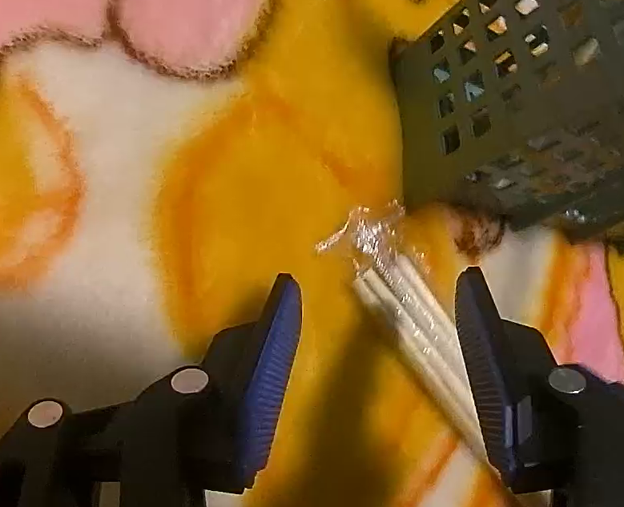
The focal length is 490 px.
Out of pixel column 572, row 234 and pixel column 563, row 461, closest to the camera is pixel column 563, row 461.
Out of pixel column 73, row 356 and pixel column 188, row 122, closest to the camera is pixel column 73, row 356.
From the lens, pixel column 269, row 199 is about 0.144 m away.
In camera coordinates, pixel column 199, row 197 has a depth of 0.133 m.
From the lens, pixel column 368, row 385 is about 0.146 m away.
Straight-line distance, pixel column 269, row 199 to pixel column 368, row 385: 0.063 m.
